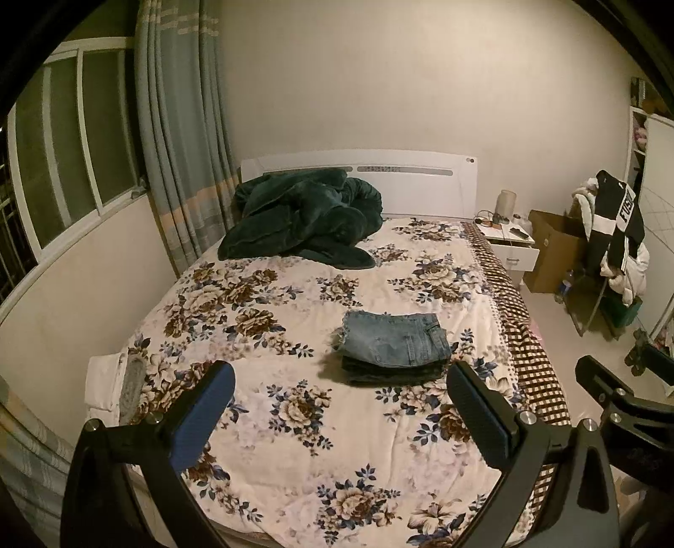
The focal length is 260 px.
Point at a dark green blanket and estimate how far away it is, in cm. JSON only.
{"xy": [312, 213], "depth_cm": 131.9}
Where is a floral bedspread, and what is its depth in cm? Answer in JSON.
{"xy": [310, 459], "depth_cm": 59.6}
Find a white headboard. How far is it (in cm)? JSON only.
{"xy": [420, 183], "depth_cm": 182.6}
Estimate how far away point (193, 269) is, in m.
1.41
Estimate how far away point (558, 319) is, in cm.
154.7
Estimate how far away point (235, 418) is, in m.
0.69
